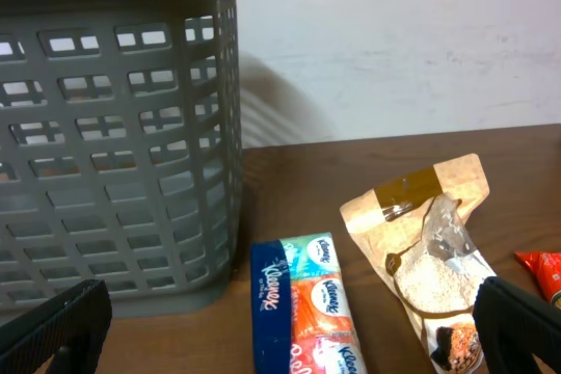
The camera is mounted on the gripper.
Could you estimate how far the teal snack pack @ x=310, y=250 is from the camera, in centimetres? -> approx. 28.9 centimetres
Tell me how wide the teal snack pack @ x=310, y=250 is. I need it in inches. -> approx. 1.6 inches
